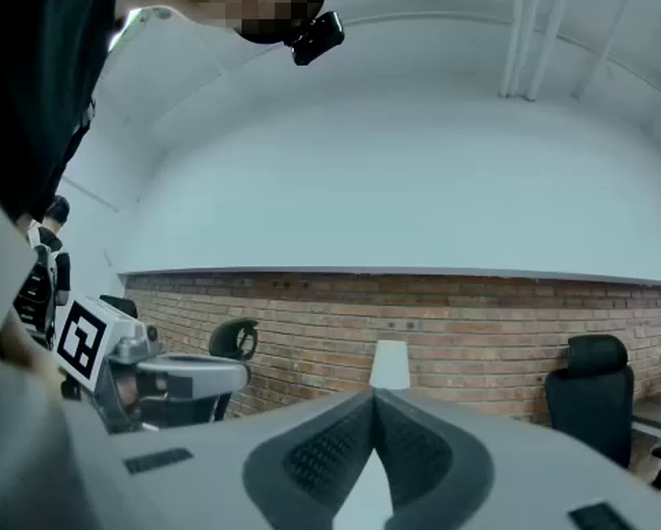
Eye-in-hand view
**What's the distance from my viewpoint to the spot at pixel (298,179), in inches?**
45.7 inches.

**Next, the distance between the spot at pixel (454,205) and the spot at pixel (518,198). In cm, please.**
The distance is about 32.9 centimeters.

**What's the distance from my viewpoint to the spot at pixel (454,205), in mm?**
Its depth is about 794 millimeters.

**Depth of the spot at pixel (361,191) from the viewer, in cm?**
Its depth is about 98.2 centimeters.

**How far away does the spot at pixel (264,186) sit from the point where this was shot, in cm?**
Close to 124.6 centimeters.

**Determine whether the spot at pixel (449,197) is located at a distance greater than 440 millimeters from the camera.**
yes

